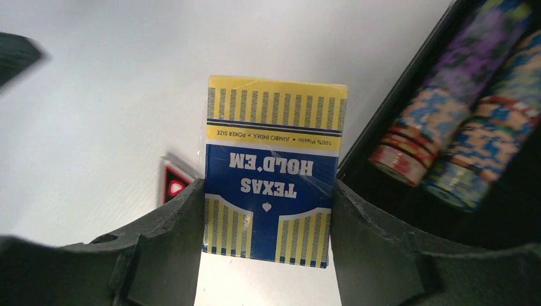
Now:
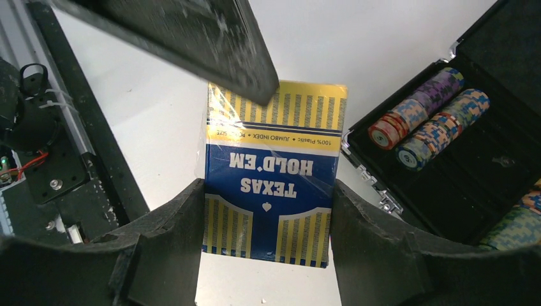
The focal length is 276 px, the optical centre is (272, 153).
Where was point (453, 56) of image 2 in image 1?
out of view
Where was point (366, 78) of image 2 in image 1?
[347, 53]
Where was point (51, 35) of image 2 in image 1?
out of view
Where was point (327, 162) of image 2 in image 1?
moved
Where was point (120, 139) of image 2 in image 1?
hidden
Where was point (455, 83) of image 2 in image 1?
[517, 30]
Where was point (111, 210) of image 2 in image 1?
out of view
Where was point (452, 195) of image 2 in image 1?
[527, 226]
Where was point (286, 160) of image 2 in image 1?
moved
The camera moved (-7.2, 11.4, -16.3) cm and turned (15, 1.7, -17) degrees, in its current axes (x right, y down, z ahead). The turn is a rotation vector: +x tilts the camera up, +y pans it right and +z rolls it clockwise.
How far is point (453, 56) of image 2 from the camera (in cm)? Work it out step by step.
Same point in image 1: out of view, so can't triangulate
Depth by eye ≈ 39.0 cm
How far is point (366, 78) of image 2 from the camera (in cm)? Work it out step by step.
Same point in image 1: (347, 53)
Lens distortion: small
Corrected for the turn = (347, 53) rotated by (-15, -1.7, 17) degrees = (349, 152)
Parallax in y = 152 - 78 = 74 px
Pixels from centre = 152 - 153 = -1 px
Depth = (focal length × move down - pixels from centre × move ahead) / parallax = (276 × 11.4 - (-1) × (-16.3)) / 74 = (3146.4 - 16.3) / 74 = 3130.1 / 74 = 42.3 cm
